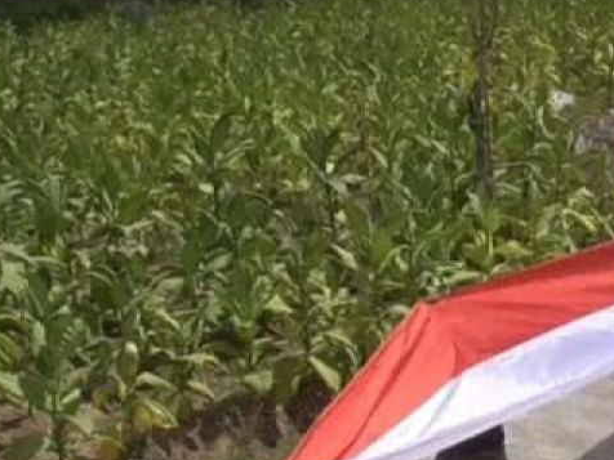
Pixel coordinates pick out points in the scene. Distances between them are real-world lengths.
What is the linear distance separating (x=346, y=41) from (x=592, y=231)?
25.0 feet

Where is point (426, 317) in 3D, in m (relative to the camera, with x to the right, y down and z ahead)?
(0.53, 0.39, 6.59)

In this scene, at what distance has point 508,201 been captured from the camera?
1088 cm

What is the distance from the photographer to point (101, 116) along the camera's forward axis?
44.8ft

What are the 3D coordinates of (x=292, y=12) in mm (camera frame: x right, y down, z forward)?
(-209, -3181, 21860)

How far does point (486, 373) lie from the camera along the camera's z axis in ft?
21.0

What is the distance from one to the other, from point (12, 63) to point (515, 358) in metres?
11.7

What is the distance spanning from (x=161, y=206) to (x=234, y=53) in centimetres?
656

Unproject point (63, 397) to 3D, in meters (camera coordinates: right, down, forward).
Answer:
(-1.14, 0.79, 7.23)

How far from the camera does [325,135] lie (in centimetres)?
1147

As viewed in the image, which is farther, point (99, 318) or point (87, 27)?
point (87, 27)

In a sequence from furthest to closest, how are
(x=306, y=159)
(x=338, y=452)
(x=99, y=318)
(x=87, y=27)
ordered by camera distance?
1. (x=87, y=27)
2. (x=306, y=159)
3. (x=99, y=318)
4. (x=338, y=452)

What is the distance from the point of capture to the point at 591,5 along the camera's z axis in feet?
69.1

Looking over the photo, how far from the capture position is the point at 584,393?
863 centimetres

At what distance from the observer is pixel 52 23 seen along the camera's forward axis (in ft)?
85.6

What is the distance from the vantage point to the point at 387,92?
45.7 ft

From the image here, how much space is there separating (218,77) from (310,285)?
654cm

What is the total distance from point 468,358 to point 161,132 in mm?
6425

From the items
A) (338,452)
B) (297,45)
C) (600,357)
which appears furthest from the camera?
(297,45)

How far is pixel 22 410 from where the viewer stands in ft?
26.8

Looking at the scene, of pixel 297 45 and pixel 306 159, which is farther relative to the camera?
pixel 297 45

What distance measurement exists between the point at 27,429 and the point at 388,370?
2.61m

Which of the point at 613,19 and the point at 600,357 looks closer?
the point at 600,357
